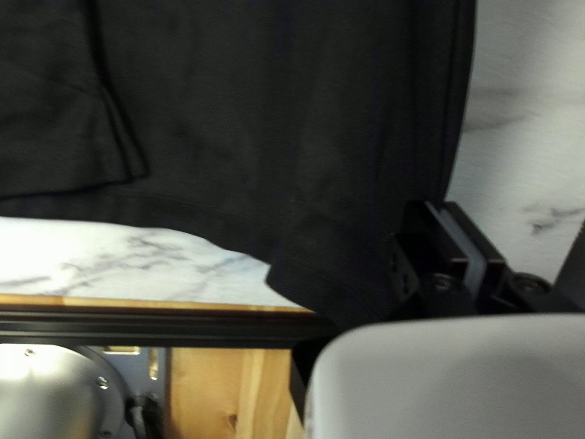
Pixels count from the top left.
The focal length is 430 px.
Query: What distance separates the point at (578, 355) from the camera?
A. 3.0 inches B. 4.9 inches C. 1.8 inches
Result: A. 3.0 inches
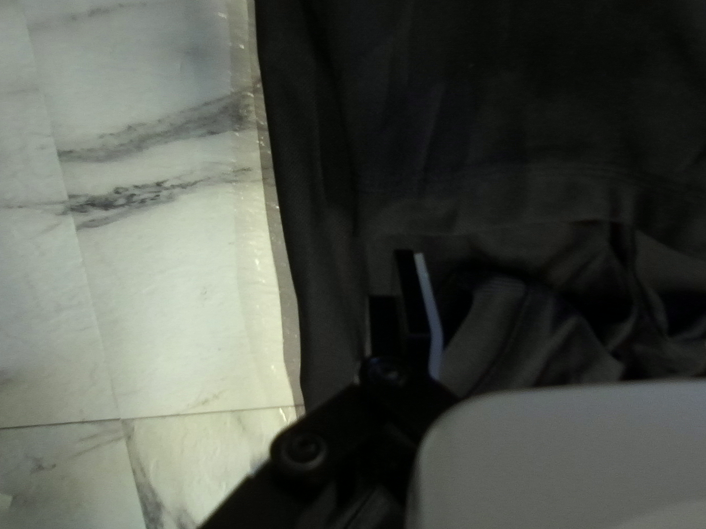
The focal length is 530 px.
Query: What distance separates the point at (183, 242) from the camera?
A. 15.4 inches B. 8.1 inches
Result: B. 8.1 inches
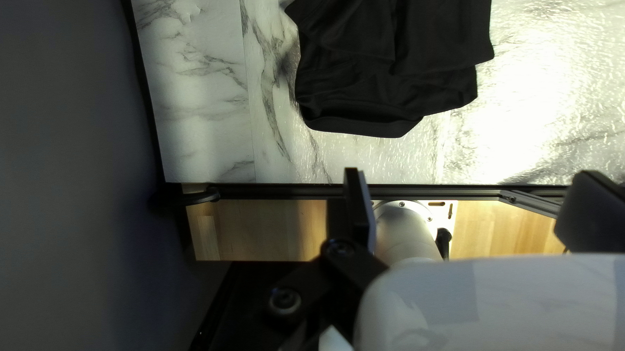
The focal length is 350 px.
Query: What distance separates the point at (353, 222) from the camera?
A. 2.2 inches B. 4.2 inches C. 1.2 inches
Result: B. 4.2 inches
